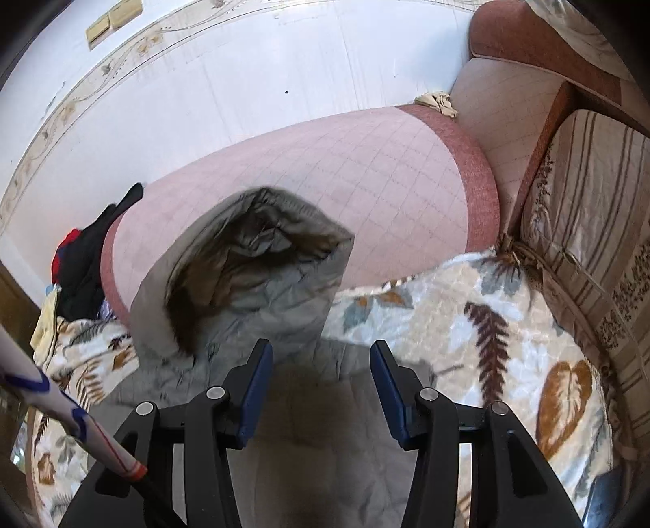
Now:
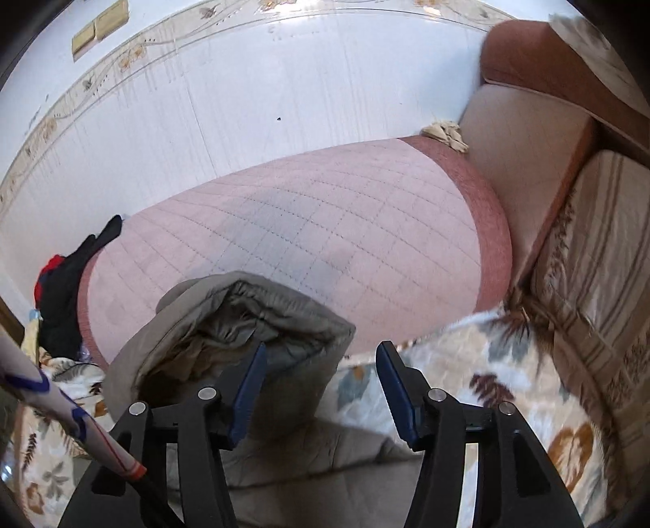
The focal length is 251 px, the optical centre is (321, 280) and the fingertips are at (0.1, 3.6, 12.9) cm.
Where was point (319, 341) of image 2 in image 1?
[325, 251]
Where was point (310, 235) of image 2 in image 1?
[316, 178]
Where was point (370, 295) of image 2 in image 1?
[369, 225]
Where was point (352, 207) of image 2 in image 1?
[351, 155]
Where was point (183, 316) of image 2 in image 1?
[215, 217]
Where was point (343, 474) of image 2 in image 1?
[349, 381]
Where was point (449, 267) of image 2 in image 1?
[438, 205]
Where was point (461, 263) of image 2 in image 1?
[449, 202]
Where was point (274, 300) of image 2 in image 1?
[289, 205]
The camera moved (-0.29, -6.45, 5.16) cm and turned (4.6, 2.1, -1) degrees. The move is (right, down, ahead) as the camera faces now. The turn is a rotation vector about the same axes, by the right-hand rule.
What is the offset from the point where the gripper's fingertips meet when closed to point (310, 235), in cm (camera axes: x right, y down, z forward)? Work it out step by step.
Match in image 1: (316, 178)
Lens distortion: too large to triangulate
Estimated depth: about 29.3 cm
Right of the camera = (x - centre x) * depth / focal length = (310 - 321) * 29.3 / 251 = -1.3 cm
Down from the camera = (y - centre y) * depth / focal length = (235 - 280) * 29.3 / 251 = -5.3 cm
Offset = (right, down, depth) - fingertips = (-1.3, -5.3, 29.3) - (0.1, 3.6, 12.9) = (-1.4, -8.9, 16.4) cm
Would closing now pinch that exact spot? no
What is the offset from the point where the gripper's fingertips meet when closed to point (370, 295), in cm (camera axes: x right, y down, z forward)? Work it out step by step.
Match in image 1: (369, 225)
Lens distortion: small
Without the rotation = (369, 225) rotated by (-4.6, -2.1, 1) degrees = (360, 247)
Shift in y = 247 - 295 = -48 px
Pixels from centre = 247 - 280 = -33 px
Depth = (focal length * move down - pixels from centre * move ahead) / shift = (251 * (-6.45) - (-33) * 5.16) / (-48) = (-1618.95 - (-170.28)) / (-48) = -1448.67 / (-48) = 30.2 cm
Right of the camera = (x - centre x) * depth / focal length = (370 - 321) * 30.2 / 251 = 5.9 cm
Down from the camera = (y - centre y) * depth / focal length = (295 - 280) * 30.2 / 251 = 1.8 cm
Offset = (right, down, depth) - fingertips = (5.9, 1.8, 30.2) - (0.1, 3.6, 12.9) = (5.8, -1.8, 17.3) cm
Would closing now pinch that exact spot? no
